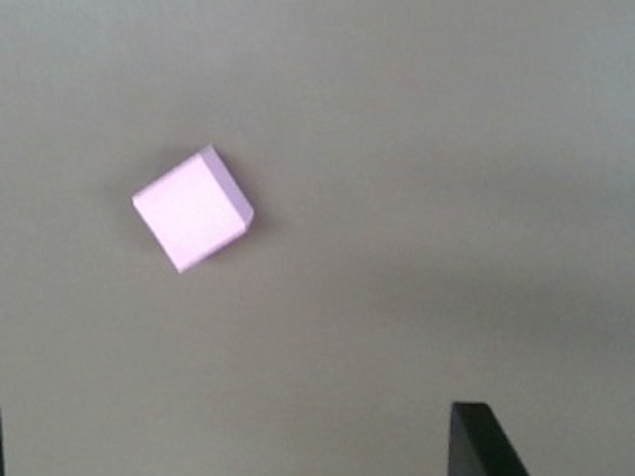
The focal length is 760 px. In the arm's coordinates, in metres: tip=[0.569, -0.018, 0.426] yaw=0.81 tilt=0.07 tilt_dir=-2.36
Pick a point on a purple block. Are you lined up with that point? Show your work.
Purple block: pixel (195, 208)
Going straight down, the gripper lands at: (297, 191)
Error right in the picture ≈ -0.071 m
Error up in the picture ≈ -0.004 m
Picture right, in the arm's axes = (cos(yaw), sin(yaw)) = (cos(0.81), sin(0.81)) = (0.689, 0.724)
Picture up, in the arm's axes = (-sin(yaw), cos(yaw)) = (-0.724, 0.689)
Move = error right × picture right + error up × picture up = -0.071 × (0.689, 0.724) + (-0.004) × (-0.724, 0.689) = (-0.046, -0.054) m
Target = tip + move = (0.569, -0.018) + (-0.046, -0.054) = (0.523, -0.072) m
Length of the move = √((-0.046)² + (-0.054)²) = 0.071 m
Lined up (within 0.02 m)? 0.071 ≥ 0.02, so no
